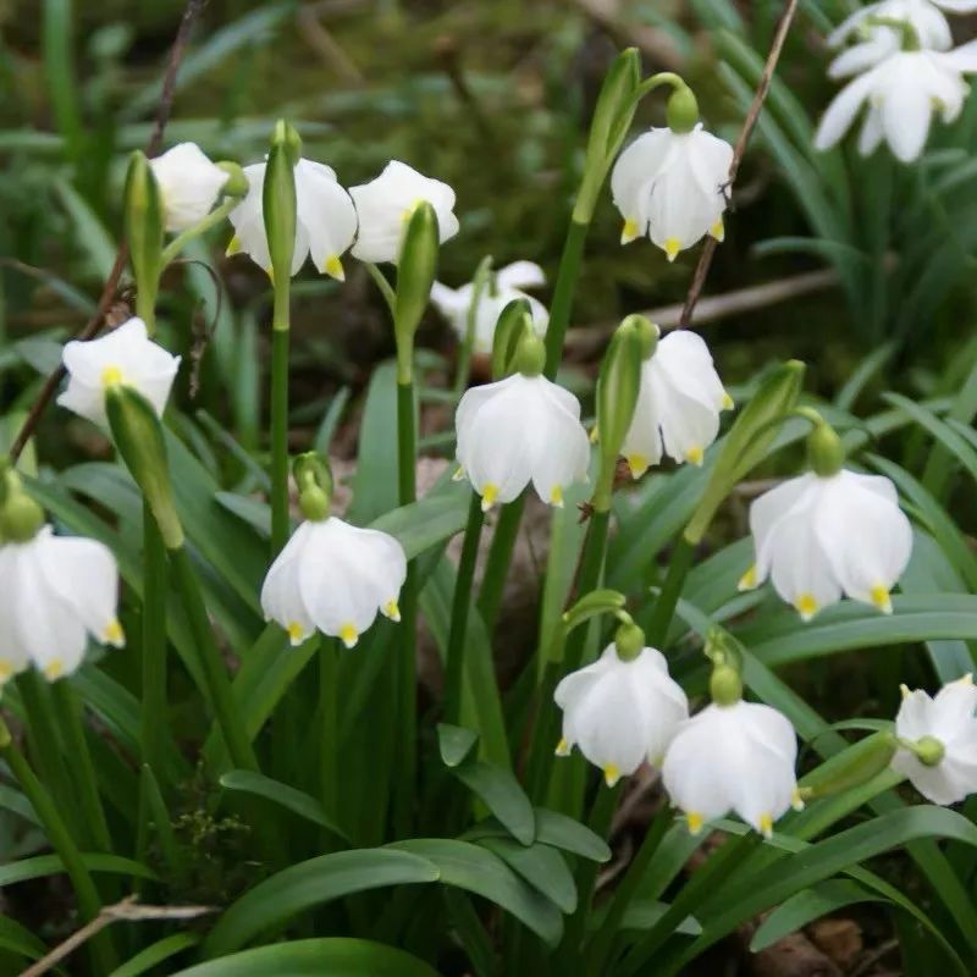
deeper object, the white bell-shaped flower @ column 829, row 540 vs the tall green stalk @ column 279, row 421 - the tall green stalk
the green flower stem @ column 406, row 612 depth - 16 inches
required jaw opening for the white bell-shaped flower @ column 829, row 540 - 1 inch
